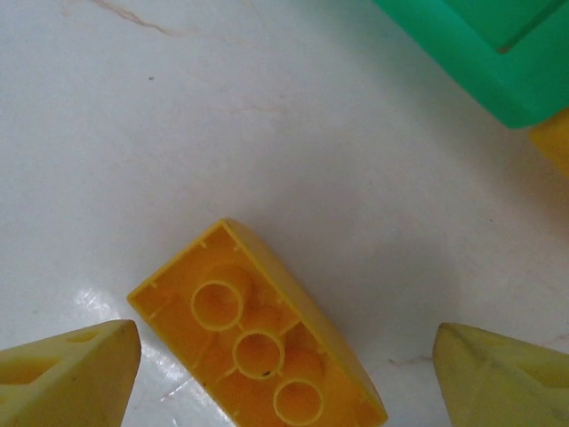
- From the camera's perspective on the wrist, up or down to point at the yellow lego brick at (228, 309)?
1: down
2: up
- 2: up
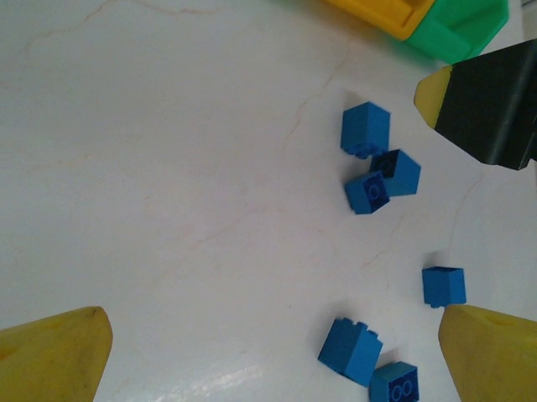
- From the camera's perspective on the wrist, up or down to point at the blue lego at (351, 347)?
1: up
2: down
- 2: down
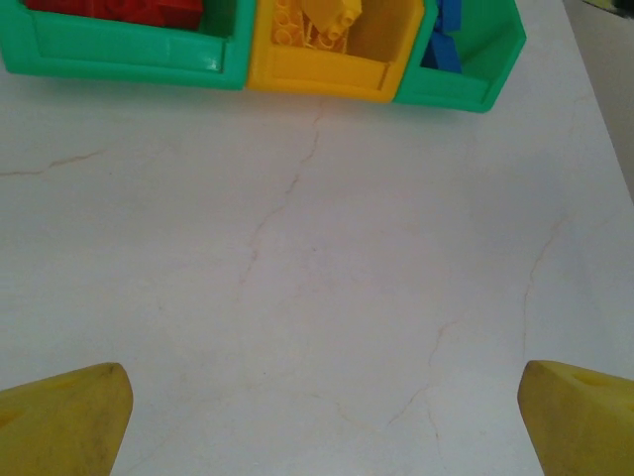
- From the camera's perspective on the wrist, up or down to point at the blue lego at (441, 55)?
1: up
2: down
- 1: up
